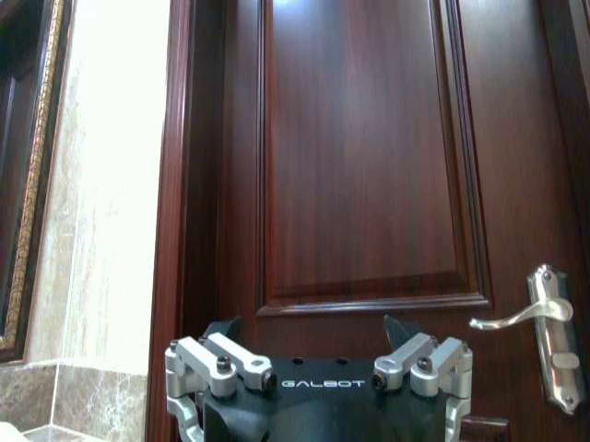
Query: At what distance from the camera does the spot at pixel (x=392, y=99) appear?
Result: 58 cm
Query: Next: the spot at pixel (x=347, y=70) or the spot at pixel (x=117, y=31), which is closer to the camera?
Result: the spot at pixel (x=347, y=70)
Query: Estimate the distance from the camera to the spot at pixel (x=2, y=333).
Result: 70 cm
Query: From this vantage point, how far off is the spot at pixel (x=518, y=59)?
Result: 49 cm
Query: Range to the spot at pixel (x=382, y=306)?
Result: 54 cm
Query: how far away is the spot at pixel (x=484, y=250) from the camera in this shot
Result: 48 cm
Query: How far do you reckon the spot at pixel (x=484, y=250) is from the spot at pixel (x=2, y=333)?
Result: 103 cm
